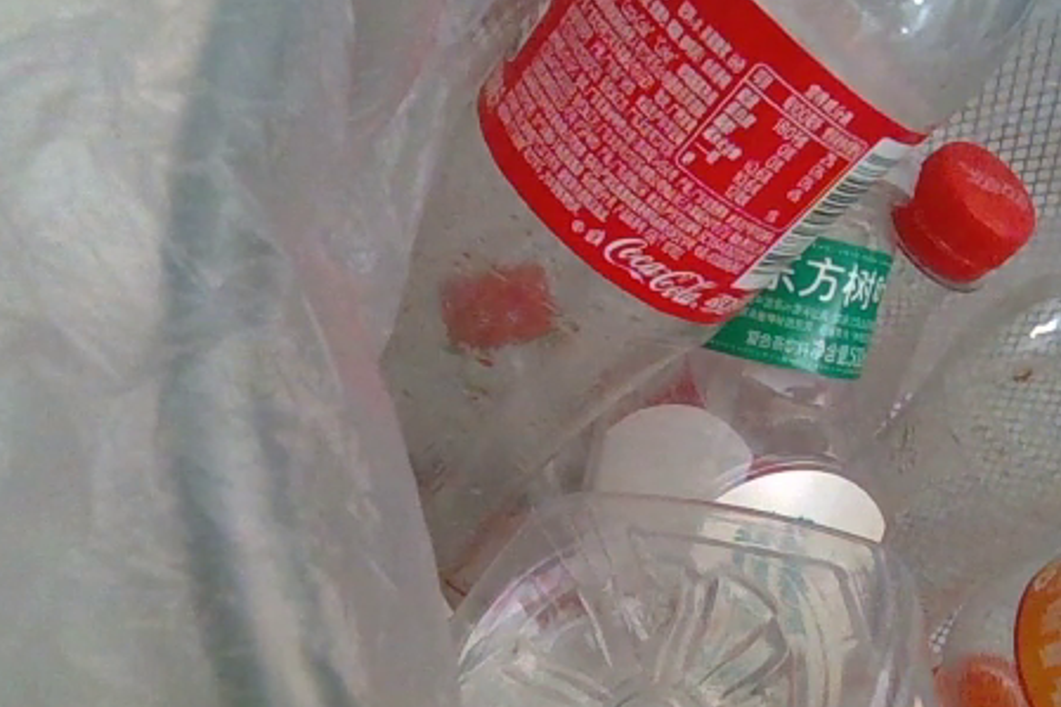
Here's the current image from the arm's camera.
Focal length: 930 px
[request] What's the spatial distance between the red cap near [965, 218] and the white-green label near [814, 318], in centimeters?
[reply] Around 4.8 centimeters.
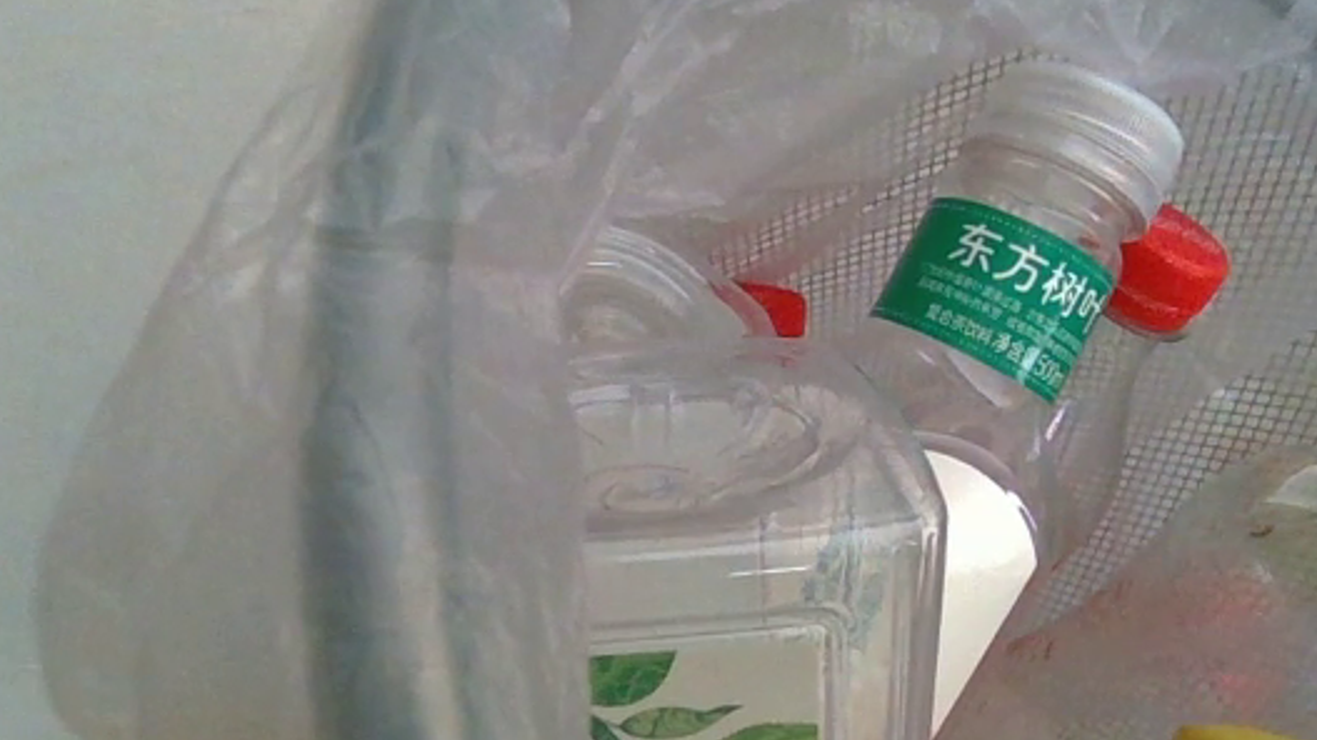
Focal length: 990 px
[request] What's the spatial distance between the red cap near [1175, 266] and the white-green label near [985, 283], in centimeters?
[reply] Around 4.3 centimeters.
